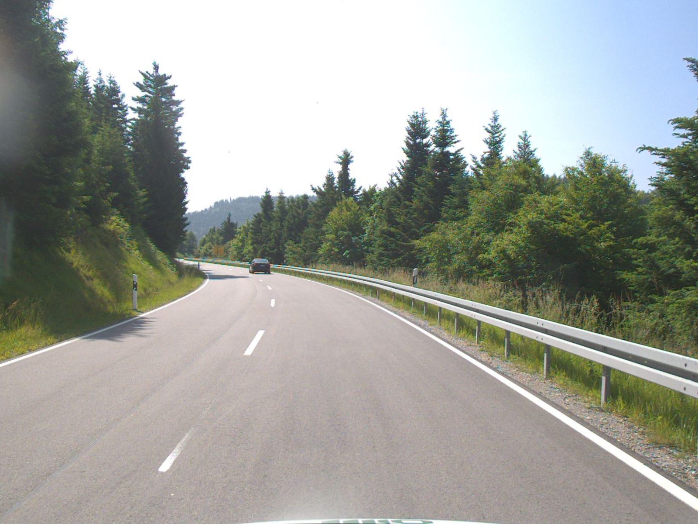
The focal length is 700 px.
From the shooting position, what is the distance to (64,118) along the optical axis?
71.8 ft

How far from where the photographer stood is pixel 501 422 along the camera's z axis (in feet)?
22.4

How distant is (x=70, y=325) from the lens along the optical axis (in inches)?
653

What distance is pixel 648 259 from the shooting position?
1806 cm

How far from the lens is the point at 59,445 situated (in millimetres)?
5803

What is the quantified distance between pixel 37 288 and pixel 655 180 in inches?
651

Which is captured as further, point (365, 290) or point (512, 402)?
point (365, 290)

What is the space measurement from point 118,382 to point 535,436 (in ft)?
17.2

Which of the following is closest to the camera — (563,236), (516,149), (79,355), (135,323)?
(79,355)

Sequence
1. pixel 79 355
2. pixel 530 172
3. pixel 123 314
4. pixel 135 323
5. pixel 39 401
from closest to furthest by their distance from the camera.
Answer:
pixel 39 401, pixel 79 355, pixel 135 323, pixel 123 314, pixel 530 172

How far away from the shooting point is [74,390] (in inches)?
326

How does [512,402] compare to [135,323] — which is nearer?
[512,402]

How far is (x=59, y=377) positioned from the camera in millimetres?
9323

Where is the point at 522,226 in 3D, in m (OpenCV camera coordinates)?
(7.19, -1.38, 29.28)

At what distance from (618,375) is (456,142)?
44.8m

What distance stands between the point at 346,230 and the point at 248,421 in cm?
6560

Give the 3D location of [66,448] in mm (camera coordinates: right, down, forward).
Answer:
(-2318, 1455, 5747)

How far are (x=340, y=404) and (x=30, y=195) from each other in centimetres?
1690

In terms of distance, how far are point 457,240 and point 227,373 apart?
86.5 feet

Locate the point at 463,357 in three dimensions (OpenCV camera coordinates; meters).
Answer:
(1.86, 1.48, 11.49)

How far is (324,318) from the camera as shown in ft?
61.7

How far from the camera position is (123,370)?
32.2ft

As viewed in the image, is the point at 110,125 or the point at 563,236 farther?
the point at 110,125
